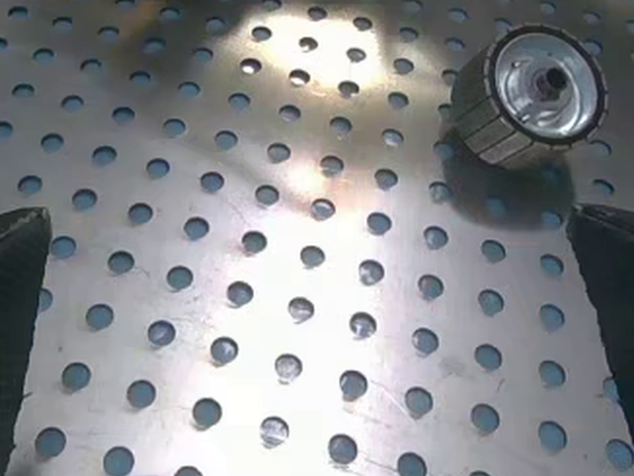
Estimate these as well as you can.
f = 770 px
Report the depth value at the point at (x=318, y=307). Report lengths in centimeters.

Approximately 18.8 cm

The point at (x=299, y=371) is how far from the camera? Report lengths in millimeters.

Approximately 178 mm

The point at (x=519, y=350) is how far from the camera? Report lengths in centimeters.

Approximately 18.9 cm

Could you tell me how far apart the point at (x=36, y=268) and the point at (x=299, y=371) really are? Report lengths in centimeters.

Approximately 9.2 cm

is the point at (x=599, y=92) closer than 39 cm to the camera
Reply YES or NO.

YES

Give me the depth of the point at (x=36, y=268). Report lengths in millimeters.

Approximately 96 mm

